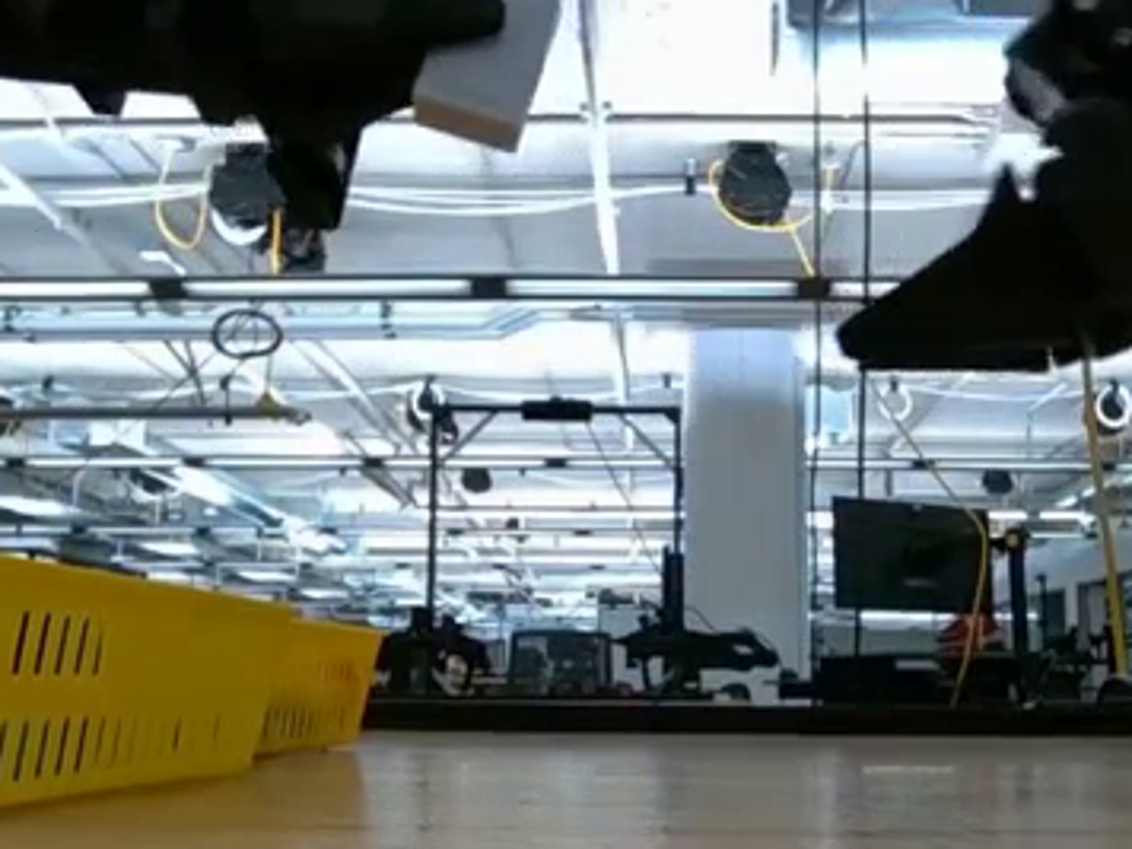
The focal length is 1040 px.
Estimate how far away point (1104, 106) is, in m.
0.273
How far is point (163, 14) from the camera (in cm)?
31.9
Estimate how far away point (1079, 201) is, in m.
0.276
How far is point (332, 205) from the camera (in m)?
0.403
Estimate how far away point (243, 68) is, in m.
0.366
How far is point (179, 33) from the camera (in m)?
0.321
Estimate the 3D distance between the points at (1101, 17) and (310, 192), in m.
0.280
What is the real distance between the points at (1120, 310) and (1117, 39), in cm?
8.5
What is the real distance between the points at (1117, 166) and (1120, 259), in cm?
2.3
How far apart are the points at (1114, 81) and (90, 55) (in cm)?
31.2
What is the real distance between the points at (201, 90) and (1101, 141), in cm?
28.2
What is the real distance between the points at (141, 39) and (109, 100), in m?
0.037
